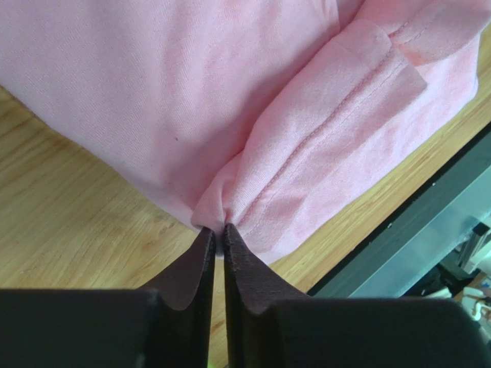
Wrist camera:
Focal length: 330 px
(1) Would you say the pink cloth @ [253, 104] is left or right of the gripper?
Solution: Right.
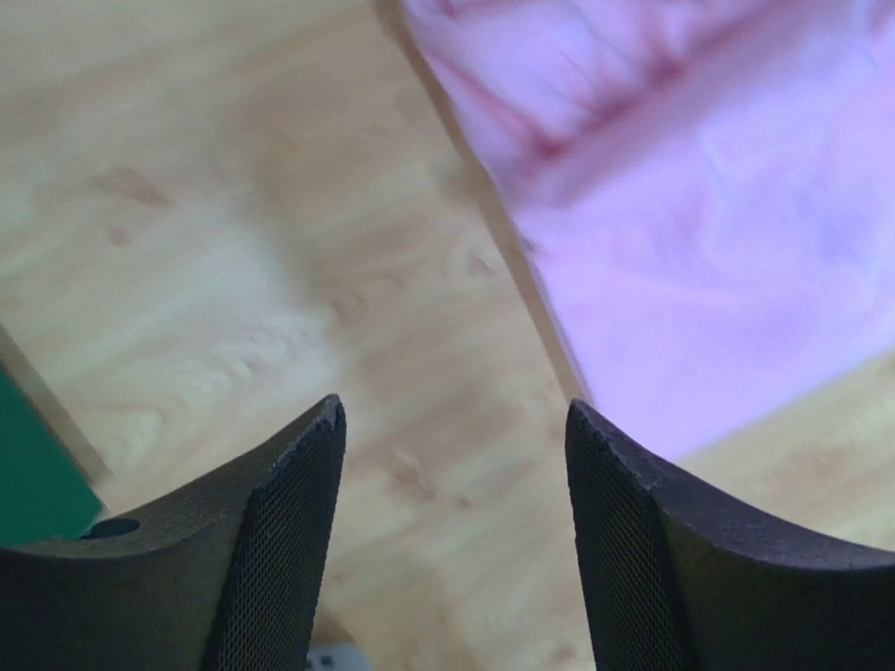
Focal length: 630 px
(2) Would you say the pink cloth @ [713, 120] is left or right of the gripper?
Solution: Right.
